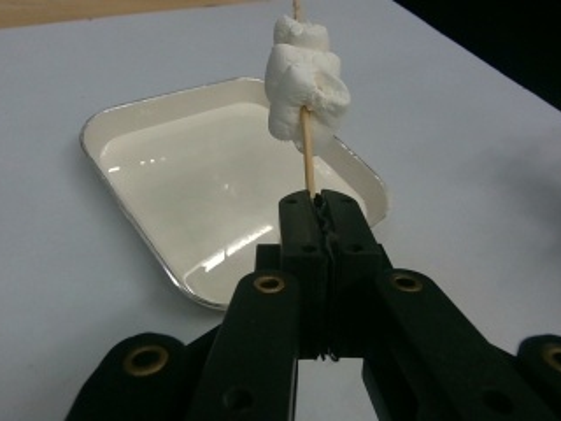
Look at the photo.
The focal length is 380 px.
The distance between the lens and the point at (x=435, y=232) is 26.2 cm.
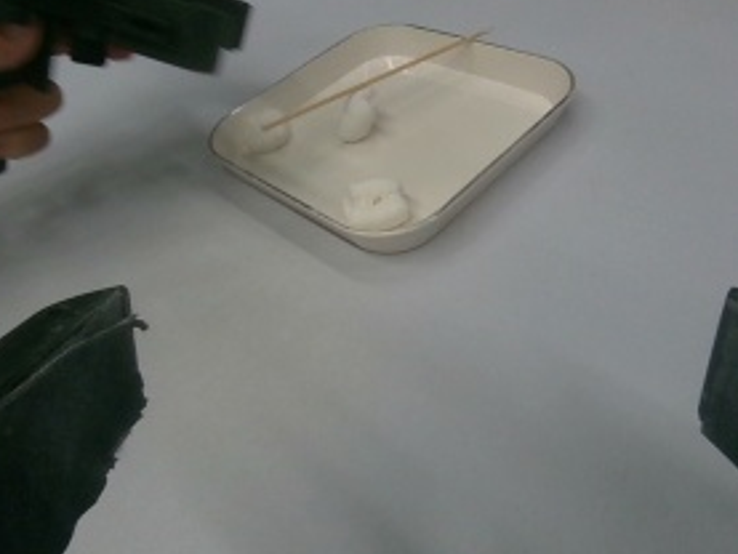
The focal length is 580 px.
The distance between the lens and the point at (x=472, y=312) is 22.2 cm.
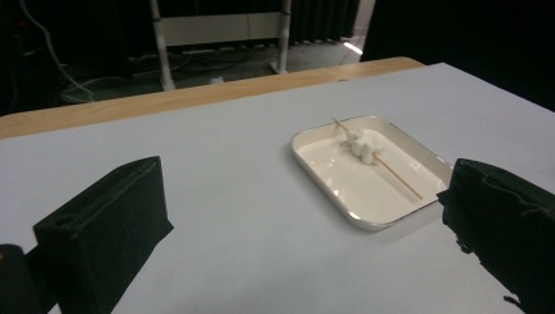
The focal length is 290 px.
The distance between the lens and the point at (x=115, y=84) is 159.4 cm.
